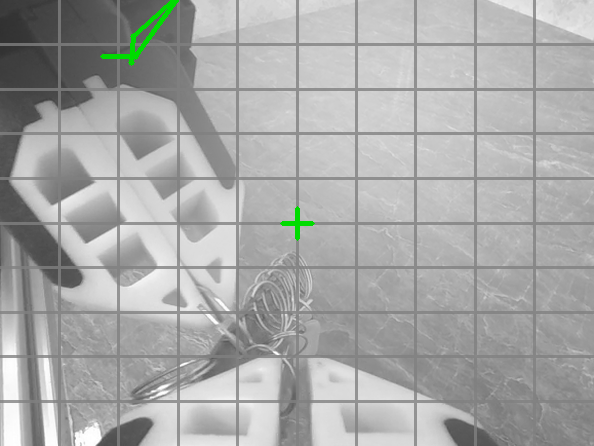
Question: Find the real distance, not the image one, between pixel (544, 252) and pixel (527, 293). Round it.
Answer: about 4 cm

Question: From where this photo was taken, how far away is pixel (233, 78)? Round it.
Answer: about 50 cm

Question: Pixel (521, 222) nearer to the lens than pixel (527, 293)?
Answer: nope

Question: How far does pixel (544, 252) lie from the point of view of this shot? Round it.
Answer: about 30 cm

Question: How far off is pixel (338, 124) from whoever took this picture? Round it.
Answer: about 42 cm

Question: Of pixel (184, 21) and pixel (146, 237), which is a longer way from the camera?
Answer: pixel (184, 21)

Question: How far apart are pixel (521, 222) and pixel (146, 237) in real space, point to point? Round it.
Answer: about 31 cm

